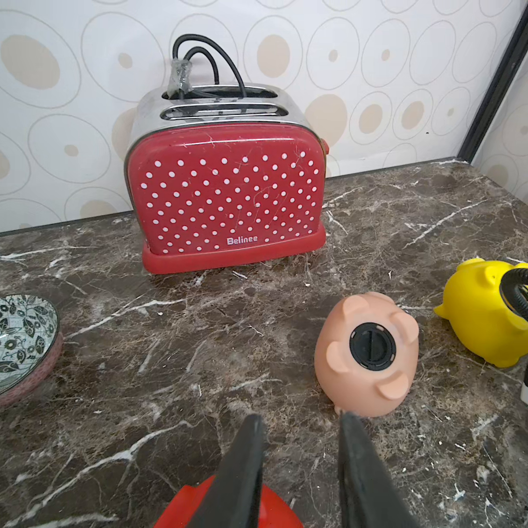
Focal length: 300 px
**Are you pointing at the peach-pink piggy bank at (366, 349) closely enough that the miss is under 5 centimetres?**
no

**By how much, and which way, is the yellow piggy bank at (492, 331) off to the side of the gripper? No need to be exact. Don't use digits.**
right by twenty-two centimetres

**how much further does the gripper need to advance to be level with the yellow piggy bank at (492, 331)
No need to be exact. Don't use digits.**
twenty centimetres

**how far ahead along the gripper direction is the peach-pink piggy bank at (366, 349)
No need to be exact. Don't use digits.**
fifteen centimetres

